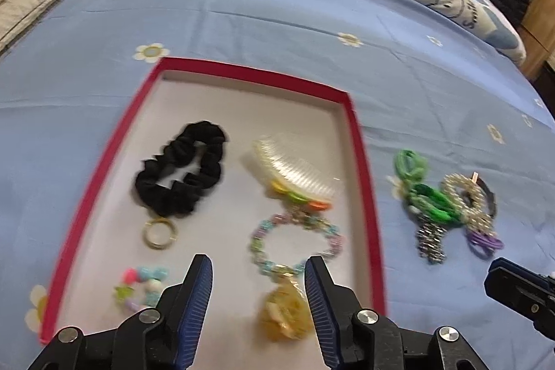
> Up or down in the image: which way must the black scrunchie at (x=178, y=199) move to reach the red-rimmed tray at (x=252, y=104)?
Up.
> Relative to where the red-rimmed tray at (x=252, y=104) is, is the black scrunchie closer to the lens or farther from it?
Closer.
